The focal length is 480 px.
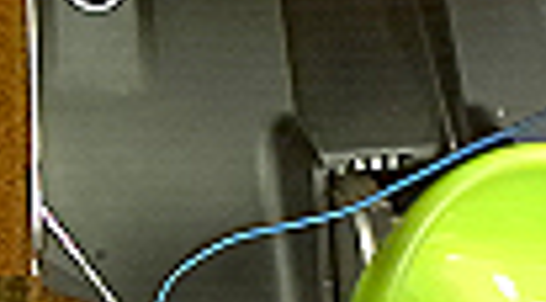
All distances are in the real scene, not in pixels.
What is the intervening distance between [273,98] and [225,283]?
16.5cm

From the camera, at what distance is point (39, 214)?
371 millimetres

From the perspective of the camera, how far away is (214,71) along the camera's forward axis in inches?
16.76

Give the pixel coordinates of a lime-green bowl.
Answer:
(527, 262)

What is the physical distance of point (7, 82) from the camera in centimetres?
63.7

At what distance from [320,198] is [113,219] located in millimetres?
167

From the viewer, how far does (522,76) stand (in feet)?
1.782

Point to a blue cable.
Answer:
[241, 235]

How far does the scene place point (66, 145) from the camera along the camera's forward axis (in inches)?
15.15

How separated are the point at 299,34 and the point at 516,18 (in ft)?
0.835

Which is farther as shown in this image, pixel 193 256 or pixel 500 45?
pixel 500 45

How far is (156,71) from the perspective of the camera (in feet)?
1.354

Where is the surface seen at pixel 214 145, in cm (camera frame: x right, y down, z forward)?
(-5.1, -0.5, 41.3)

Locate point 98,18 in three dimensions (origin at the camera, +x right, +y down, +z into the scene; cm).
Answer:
(-15.1, -11.4, 40.3)

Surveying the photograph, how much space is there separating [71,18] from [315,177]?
0.806 feet

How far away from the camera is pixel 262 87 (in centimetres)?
43.3

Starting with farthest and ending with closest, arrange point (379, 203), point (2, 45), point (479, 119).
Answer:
point (2, 45) > point (479, 119) > point (379, 203)

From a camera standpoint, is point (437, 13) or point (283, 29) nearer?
point (283, 29)

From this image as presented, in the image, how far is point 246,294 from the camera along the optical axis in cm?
39.5
